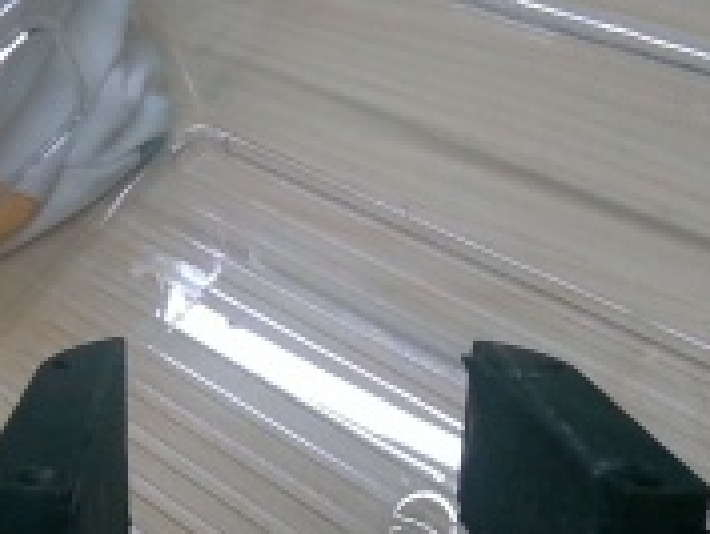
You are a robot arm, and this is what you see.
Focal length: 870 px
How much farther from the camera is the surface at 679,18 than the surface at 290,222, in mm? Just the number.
38

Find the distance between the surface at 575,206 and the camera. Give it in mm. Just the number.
247

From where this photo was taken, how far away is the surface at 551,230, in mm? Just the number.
243

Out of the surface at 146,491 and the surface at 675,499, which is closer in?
surface at 675,499

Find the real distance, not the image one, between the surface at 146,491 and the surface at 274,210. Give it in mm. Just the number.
91

